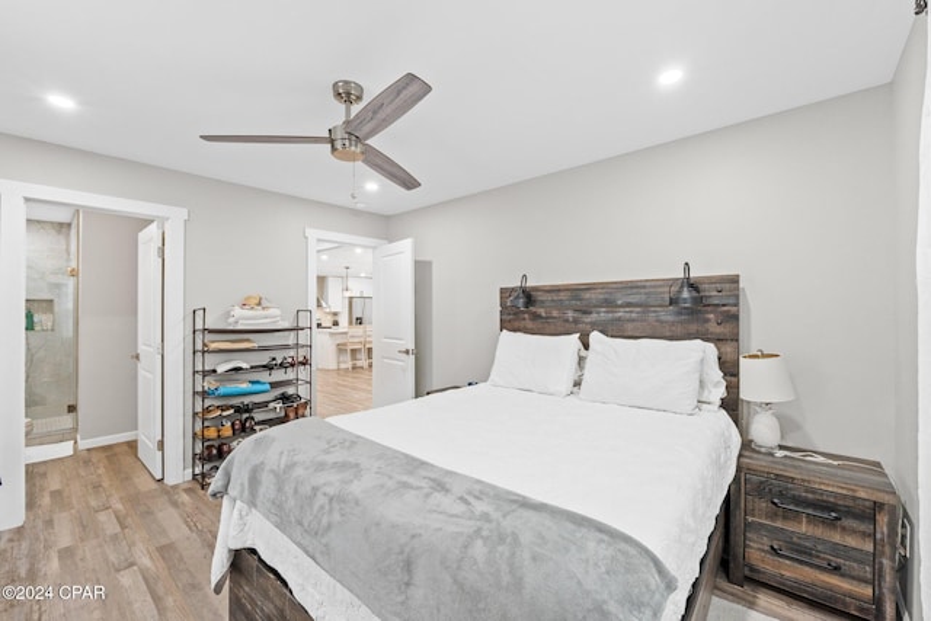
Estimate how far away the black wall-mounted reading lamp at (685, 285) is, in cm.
260.9
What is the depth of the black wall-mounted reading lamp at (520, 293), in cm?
354.5
